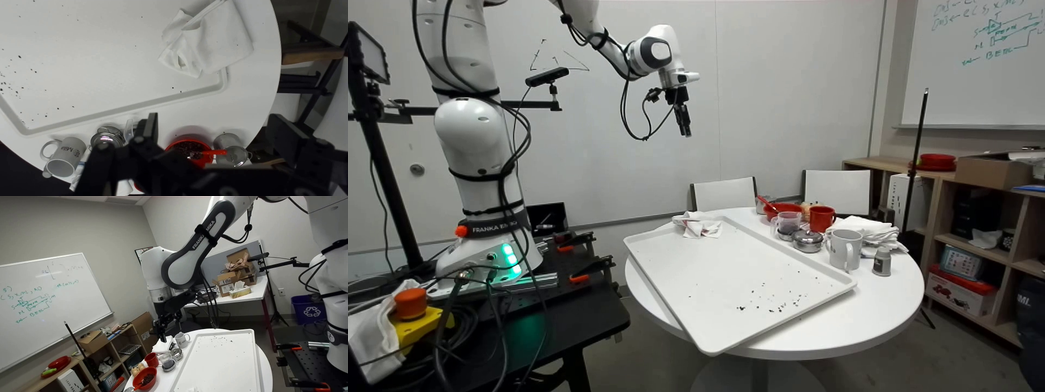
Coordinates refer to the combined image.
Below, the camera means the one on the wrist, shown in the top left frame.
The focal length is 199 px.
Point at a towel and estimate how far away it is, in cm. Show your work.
Position in the image: (214, 38)
Endpoints: (162, 51), (246, 25)
Apparent size = sqrt((246 - 162)**2 + (51 - 25)**2) = 88 px
Physical size ~ 20.5 cm
Depth = focal length * physical size / apparent size = 199 * 20.5 / 88 = 46.4 cm
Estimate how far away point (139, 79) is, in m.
0.551
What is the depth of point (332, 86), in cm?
89.0
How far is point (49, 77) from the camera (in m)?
0.540
